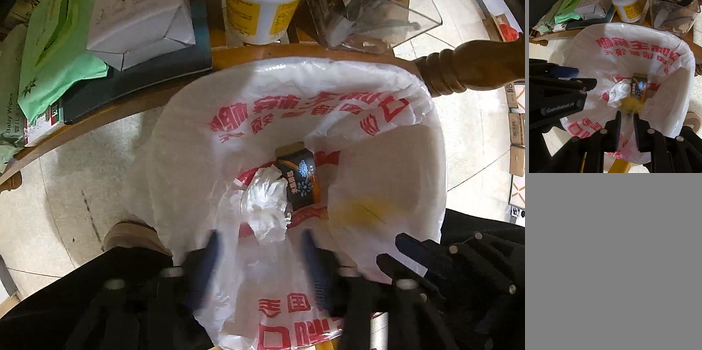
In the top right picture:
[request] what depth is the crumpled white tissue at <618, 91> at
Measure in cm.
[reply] about 32.1 cm
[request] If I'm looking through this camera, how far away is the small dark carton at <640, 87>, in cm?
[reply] about 29.9 cm
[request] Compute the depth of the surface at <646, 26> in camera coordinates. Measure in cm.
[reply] about 16.6 cm
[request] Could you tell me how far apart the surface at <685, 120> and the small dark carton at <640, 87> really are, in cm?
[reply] about 20.5 cm
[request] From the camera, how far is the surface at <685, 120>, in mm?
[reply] about 246 mm
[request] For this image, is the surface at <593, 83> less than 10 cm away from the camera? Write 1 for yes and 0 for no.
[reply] 0
